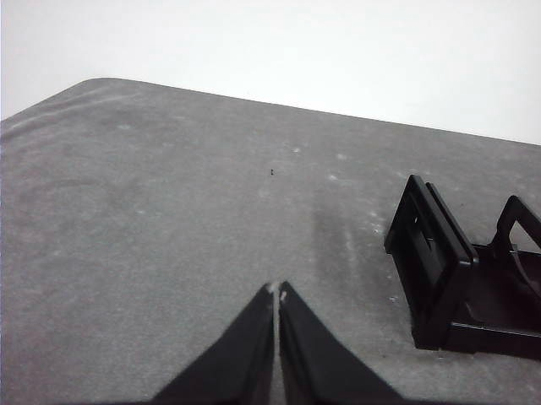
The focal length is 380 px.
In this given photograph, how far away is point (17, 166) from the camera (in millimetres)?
405

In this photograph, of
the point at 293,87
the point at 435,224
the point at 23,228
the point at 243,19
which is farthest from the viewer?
the point at 293,87

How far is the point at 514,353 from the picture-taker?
27.5 cm

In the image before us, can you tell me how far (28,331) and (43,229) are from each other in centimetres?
11.1

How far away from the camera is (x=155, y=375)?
22.6 centimetres

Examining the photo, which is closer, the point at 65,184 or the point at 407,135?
the point at 65,184

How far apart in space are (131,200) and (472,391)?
0.324 m

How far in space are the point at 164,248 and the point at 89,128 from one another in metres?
0.281

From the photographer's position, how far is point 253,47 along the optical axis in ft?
2.198

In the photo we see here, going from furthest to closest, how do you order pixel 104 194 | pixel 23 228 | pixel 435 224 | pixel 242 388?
pixel 104 194 > pixel 23 228 > pixel 435 224 > pixel 242 388

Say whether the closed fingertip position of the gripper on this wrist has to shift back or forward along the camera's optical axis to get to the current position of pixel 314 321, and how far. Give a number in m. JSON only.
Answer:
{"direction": "back", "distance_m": 0.028}

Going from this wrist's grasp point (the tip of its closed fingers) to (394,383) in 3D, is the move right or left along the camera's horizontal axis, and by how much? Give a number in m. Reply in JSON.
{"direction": "right", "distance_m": 0.073}

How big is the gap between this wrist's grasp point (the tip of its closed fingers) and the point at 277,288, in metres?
0.181

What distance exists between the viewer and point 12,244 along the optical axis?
0.996 ft

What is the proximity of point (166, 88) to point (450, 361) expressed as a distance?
64.1 cm

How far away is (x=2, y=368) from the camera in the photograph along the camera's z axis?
0.216 m

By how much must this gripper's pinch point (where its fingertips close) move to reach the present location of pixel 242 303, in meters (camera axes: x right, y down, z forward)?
(-0.027, 0.045, 0.160)

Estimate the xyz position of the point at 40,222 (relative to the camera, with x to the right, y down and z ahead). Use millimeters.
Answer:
(-204, 17, 332)

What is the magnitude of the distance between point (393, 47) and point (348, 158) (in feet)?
0.794

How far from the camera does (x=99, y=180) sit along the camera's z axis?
403 millimetres

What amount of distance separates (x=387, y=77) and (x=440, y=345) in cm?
52.3

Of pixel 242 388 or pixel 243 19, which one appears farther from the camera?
pixel 243 19

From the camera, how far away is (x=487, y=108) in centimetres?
68.9

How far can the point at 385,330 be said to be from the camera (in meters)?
0.281

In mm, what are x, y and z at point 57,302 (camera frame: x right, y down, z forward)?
(-148, 68, 261)

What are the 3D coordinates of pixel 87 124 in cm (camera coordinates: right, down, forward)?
(-25.7, -10.7, 52.4)

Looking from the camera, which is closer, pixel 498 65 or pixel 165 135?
pixel 165 135
